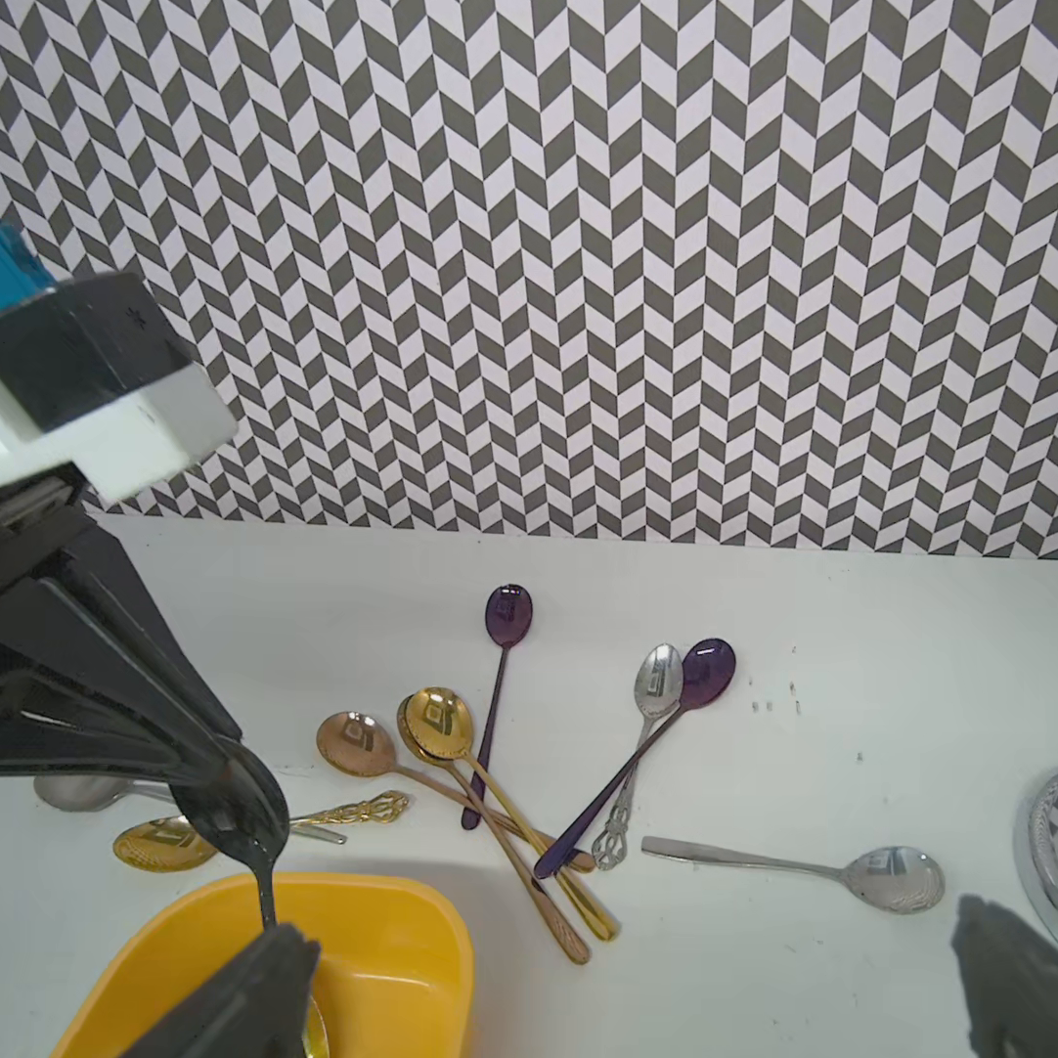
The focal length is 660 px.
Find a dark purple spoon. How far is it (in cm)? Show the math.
Position in the image: (712, 657)
Endpoints: (545, 878), (727, 643)
Size in the image = √((727 - 545)² + (878 - 643)²) = 297 px
Real size ≈ 21.0 cm
Depth = focal length × real size / size in the image = 660 × 21.0 / 297 = 46.7 cm
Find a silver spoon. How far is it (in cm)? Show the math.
Position in the image: (894, 877)
Endpoints: (642, 847), (943, 885)
Size in the image = √((943 - 642)² + (885 - 847)²) = 303 px
Real size ≈ 16.9 cm
Depth = focal length × real size / size in the image = 660 × 16.9 / 303 = 36.8 cm
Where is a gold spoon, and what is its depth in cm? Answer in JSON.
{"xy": [353, 739], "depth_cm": 44.2}
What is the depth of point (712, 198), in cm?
49.3
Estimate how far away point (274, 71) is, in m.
0.486
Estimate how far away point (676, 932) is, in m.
0.359
